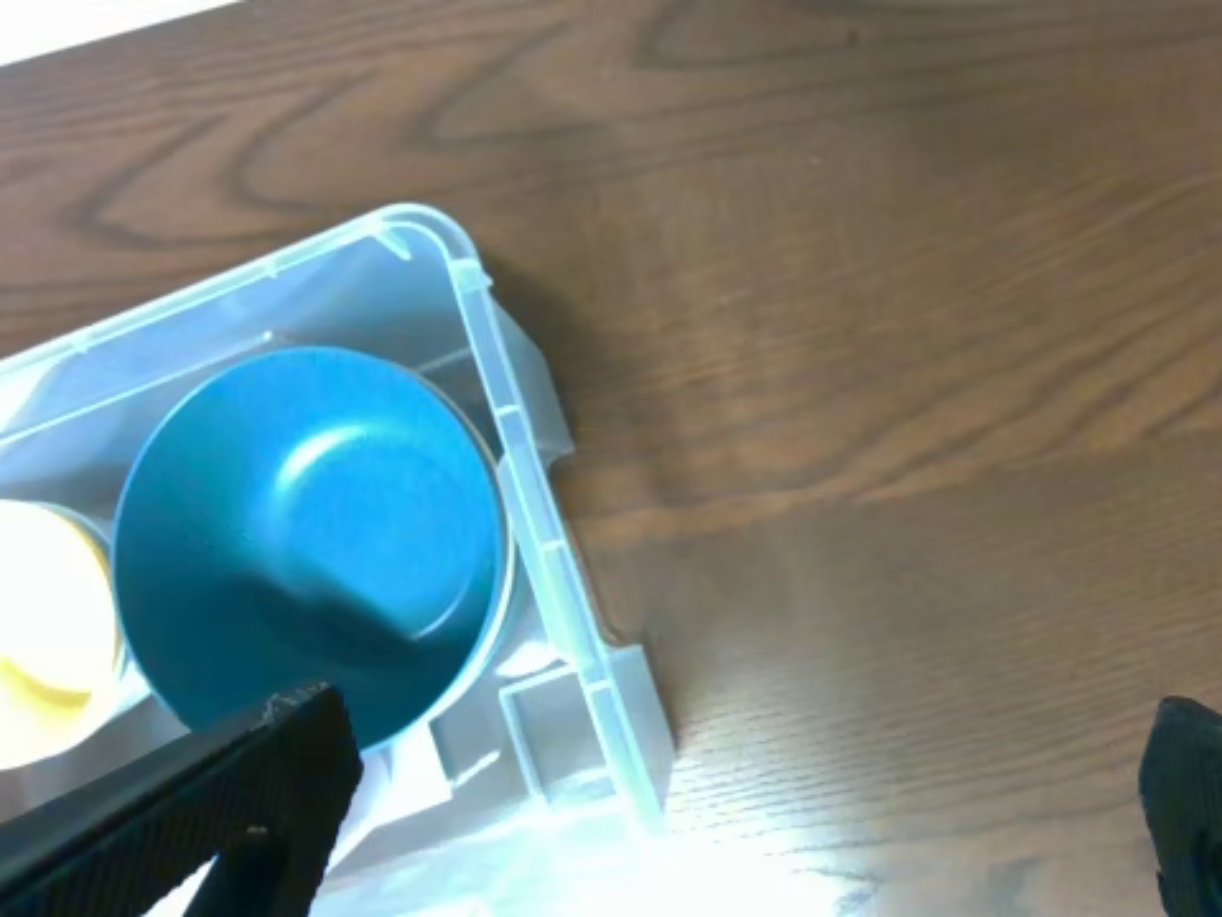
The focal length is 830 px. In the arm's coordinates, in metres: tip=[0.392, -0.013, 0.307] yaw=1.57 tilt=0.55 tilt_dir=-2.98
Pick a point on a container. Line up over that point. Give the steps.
Container: at (548, 773)
Where the gripper would land: (800, 598)
Error right in the picture ≈ -0.125 m
Error up in the picture ≈ -0.088 m
Picture right, in the arm's axes = (cos(yaw), sin(yaw)) = (cos(1.57), sin(1.57)) = (0.001, 1.000)
Picture up, in the arm's axes = (-sin(yaw), cos(yaw)) = (-1.000, 0.001)
Move = error right × picture right + error up × picture up = -0.125 × (0.001, 1.000) + (-0.088) × (-1.000, 0.001) = (0.088, -0.125) m
Goal = tip + move = (0.392, -0.013) + (0.088, -0.125) = (0.480, -0.138) m
Length of the move = √(0.088² + (-0.125)²) = 0.153 m
Lined up to begin with (within 0.02 m)? 0.153 ≥ 0.02, so no
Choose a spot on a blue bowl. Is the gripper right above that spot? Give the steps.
Blue bowl: at (311, 548)
Where the gripper would land: (800, 598)
Error right in the picture ≈ -0.233 m
Error up in the picture ≈ 0.022 m
Picture right, in the arm's axes = (cos(yaw), sin(yaw)) = (cos(1.57), sin(1.57)) = (0.001, 1.000)
Picture up, in the arm's axes = (-sin(yaw), cos(yaw)) = (-1.000, 0.001)
Move = error right × picture right + error up × picture up = -0.233 × (0.001, 1.000) + 0.022 × (-1.000, 0.001) = (-0.022, -0.233) m
Goal = tip + move = (0.392, -0.013) + (-0.022, -0.233) = (0.370, -0.246) m
Length of the move = √((-0.022)² + (-0.233)²) = 0.234 m
Lined up (within 0.02 m)? 0.234 ≥ 0.02, so no
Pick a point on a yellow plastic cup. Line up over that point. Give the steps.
Yellow plastic cup: at (26, 653)
Where the gripper would land: (800, 598)
Error right in the picture ≈ -0.363 m
Error up in the picture ≈ -0.028 m
Picture right, in the arm's axes = (cos(yaw), sin(yaw)) = (cos(1.57), sin(1.57)) = (0.001, 1.000)
Picture up, in the arm's axes = (-sin(yaw), cos(yaw)) = (-1.000, 0.001)
Move = error right × picture right + error up × picture up = -0.363 × (0.001, 1.000) + (-0.028) × (-1.000, 0.001) = (0.028, -0.363) m
Goal = tip + move = (0.392, -0.013) + (0.028, -0.363) = (0.420, -0.376) m
Length of the move = √(0.028² + (-0.363)²) = 0.364 m
Lined up to begin with (within 0.02 m)? 0.364 ≥ 0.02, so no
